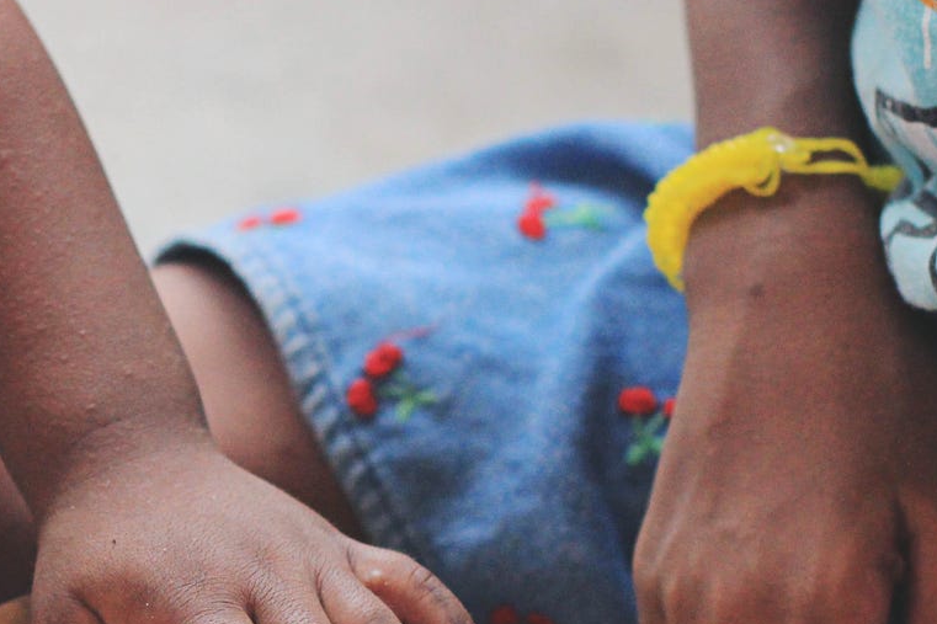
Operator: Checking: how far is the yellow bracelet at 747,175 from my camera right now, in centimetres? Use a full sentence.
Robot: Relative to the camera, the yellow bracelet at 747,175 sits at a depth of 62.2 centimeters.
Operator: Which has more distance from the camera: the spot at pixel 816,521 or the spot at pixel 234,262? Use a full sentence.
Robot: In this photo, of the spot at pixel 234,262 and the spot at pixel 816,521, the more distant one is the spot at pixel 234,262.
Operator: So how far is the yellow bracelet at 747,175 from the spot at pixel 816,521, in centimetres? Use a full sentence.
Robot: The estimated distance from the spot at pixel 816,521 to the yellow bracelet at 747,175 is 9.0 centimeters.
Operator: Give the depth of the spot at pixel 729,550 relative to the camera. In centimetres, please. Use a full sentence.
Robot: Relative to the camera, the spot at pixel 729,550 sits at a depth of 59.2 centimeters.
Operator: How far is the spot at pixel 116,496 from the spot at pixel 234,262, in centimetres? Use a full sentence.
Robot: The distance of the spot at pixel 116,496 from the spot at pixel 234,262 is about 14.1 centimeters.
